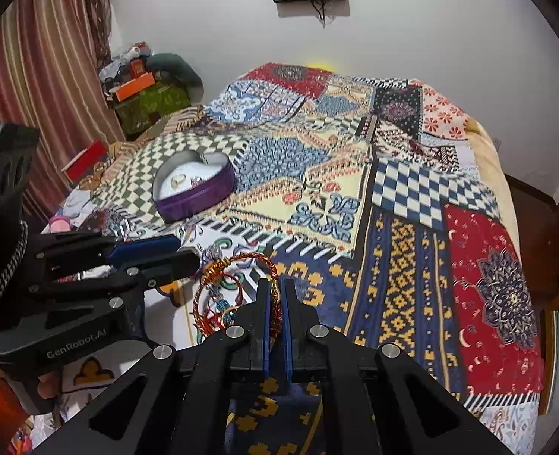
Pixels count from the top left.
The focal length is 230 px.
Query: How much deeper does point (140, 69) sit in the image than point (237, 161)? A rough figure will do. Say it as you would aloud.
Result: seventy-four centimetres
Query: From the camera, how far is point (336, 183)? A rough figure will do. Say it as you would aloud.
Result: twenty-one centimetres
Query: Say the depth of point (212, 285). A rough figure will do. Say it as you would aloud.
Result: fifteen centimetres
Query: Say whether point (168, 115) is located less than 80 centimetres from the camera that shot this. True or false?
Result: false
Query: Depth-wise, which is further back, point (105, 206) or point (125, 244)?
Result: point (105, 206)
Query: how far away is point (212, 285) from point (105, 206)
A rough figure will do. Say it as you would aloud.
Result: twenty-seven centimetres
Query: Q: distance between point (336, 183) and point (237, 161)? A rough figure will do. Say it as you would aloud.
Result: fourteen centimetres
